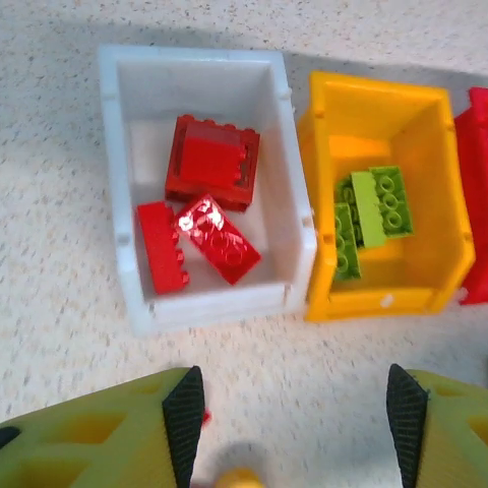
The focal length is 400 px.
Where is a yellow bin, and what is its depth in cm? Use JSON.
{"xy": [362, 124], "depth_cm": 34.6}
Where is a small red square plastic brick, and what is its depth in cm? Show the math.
Location: (201, 221)
Edge pixels: (187, 205), (247, 271)
Size in the image = sqrt((247 - 187)**2 + (271 - 205)**2) = 89 px
Actual size ~ 6.4 cm
Depth = focal length * actual size / size in the image = 400 * 6.4 / 89 = 28.8 cm
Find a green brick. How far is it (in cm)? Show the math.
Location: (390, 190)
Edge pixels: (384, 166), (401, 236)
Size in the image = sqrt((401 - 384)**2 + (236 - 166)**2) = 72 px
Actual size ~ 6.3 cm
Depth = focal length * actual size / size in the image = 400 * 6.3 / 72 = 35.0 cm
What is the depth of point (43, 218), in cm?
28.4
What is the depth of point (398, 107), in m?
0.321
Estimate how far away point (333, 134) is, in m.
0.362
